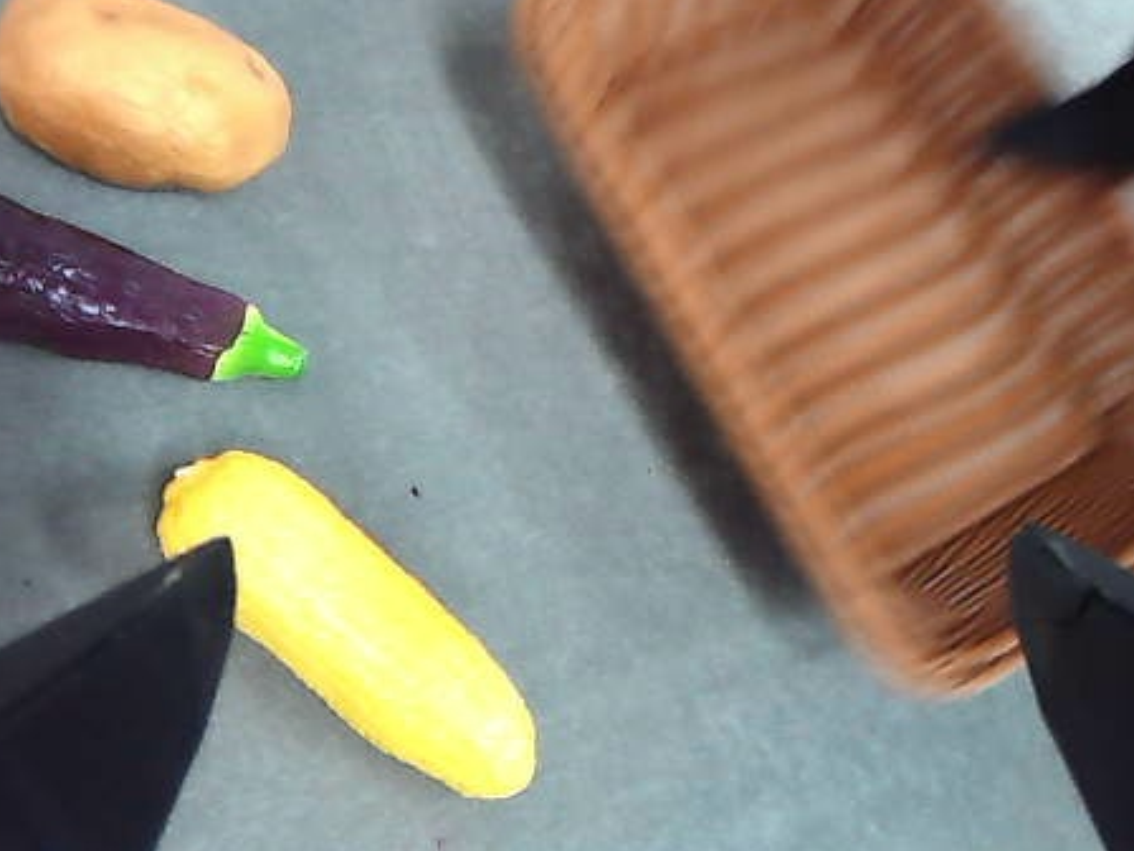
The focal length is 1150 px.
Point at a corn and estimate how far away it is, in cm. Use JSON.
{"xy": [340, 616], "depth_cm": 32.1}
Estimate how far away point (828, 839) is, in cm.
39.8
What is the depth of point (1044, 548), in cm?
12.4
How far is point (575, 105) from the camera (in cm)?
42.8
